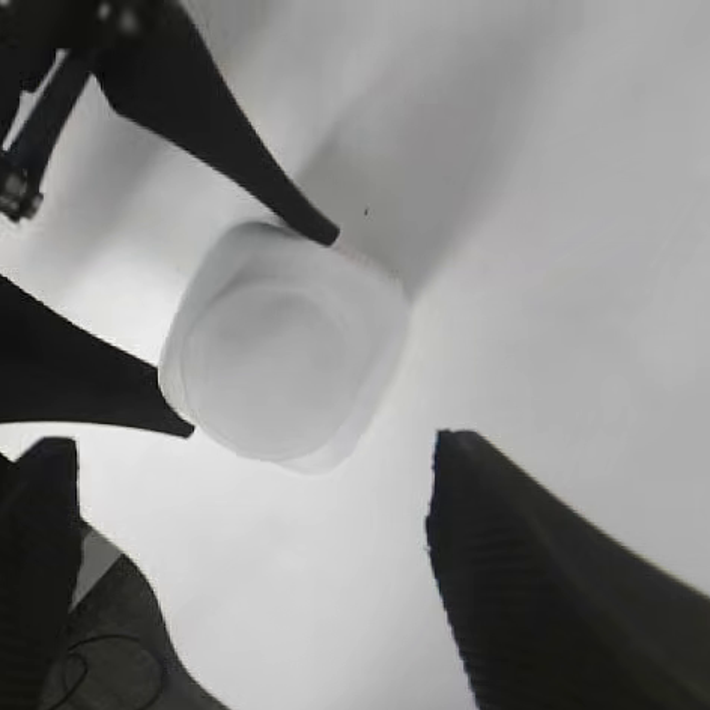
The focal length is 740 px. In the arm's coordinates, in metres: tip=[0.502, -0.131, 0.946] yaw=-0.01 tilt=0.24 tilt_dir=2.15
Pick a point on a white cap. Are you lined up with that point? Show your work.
White cap: pixel (285, 339)
Spot straight below the gripper: (279, 404)
Offset right in the picture ≈ 0.001 m
Offset up in the picture ≈ 0.014 m
Picture right, in the arm's axes = (cos(yaw), sin(yaw)) = (cos(-0.01), sin(-0.01)) = (1.000, -0.010)
Picture up, in the arm's axes = (-sin(yaw), cos(yaw)) = (0.010, 1.000)
Move = offset right × picture right + offset up × picture up = 0.001 × (1.000, -0.010) + 0.014 × (0.010, 1.000) = (0.001, 0.014) m
New position = tip + move = (0.502, -0.131) + (0.001, 0.014) = (0.503, -0.117) m
Distance to move = √(0.001² + 0.014²) = 0.014 m
Lined up (within 0.02 m)? 0.014 < 0.02, so yes
